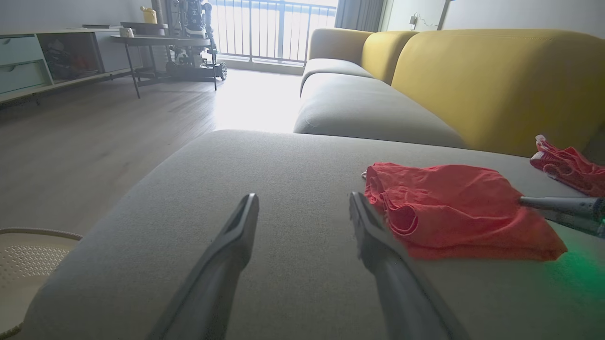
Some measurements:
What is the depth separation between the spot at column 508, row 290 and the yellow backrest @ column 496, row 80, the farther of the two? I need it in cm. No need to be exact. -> 46
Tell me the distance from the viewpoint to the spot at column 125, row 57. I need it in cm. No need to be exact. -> 213
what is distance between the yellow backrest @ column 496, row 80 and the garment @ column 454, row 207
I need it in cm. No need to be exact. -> 68
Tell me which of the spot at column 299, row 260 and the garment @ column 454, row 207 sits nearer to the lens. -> spot at column 299, row 260
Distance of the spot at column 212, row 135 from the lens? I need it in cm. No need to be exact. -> 53
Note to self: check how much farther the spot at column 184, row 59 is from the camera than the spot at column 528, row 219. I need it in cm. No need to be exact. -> 248
